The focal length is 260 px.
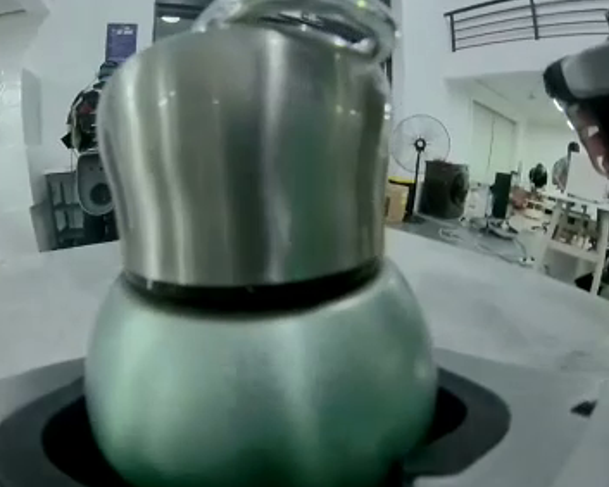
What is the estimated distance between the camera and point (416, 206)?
429.0 cm

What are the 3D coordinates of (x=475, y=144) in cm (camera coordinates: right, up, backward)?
(396.1, 217.1, -533.3)

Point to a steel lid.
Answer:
(247, 159)

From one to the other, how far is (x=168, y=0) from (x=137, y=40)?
0.71m

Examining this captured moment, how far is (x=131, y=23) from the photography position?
1673 mm

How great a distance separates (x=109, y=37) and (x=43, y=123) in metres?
1.06

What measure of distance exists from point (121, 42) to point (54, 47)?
68.2cm

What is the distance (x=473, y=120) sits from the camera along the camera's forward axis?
504.5 cm

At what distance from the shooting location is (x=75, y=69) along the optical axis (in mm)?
1554

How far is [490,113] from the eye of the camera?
547.3cm

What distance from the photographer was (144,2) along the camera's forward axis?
1.65 meters

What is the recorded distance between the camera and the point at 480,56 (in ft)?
11.68

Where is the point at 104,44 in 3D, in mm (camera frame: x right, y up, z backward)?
(-1835, 1900, -1613)

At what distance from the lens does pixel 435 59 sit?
3.90 metres

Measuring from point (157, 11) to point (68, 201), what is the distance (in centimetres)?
229.1

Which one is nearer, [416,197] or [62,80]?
[62,80]
